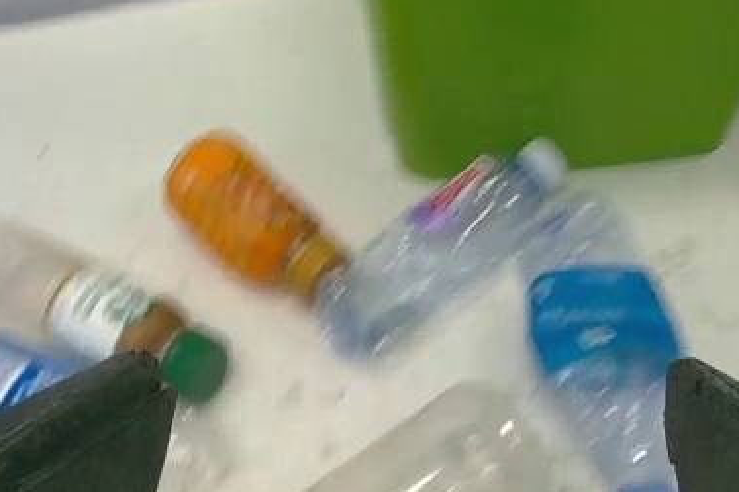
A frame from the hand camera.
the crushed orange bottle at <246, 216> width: 5.5 centimetres.
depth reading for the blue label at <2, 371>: 43.0 centimetres.
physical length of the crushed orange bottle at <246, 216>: 11.6 centimetres.
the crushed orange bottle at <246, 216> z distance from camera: 48.6 centimetres.
